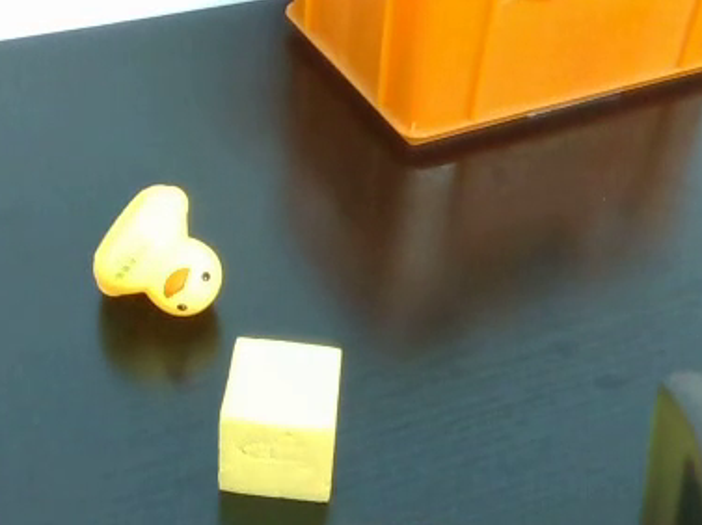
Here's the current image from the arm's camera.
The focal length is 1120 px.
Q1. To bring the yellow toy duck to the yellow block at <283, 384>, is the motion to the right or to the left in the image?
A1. right

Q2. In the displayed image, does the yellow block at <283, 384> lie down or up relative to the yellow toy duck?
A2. down

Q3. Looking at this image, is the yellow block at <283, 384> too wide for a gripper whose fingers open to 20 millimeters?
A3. yes

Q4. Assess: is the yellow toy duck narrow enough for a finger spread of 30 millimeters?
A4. no

